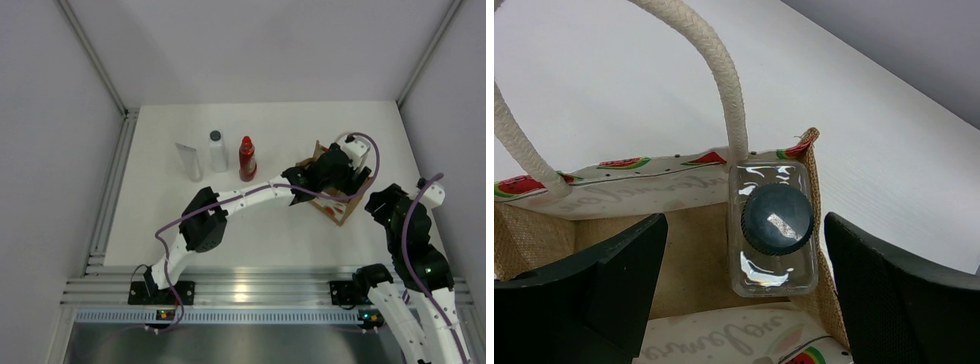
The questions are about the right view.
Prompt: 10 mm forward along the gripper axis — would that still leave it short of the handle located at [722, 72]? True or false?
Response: True

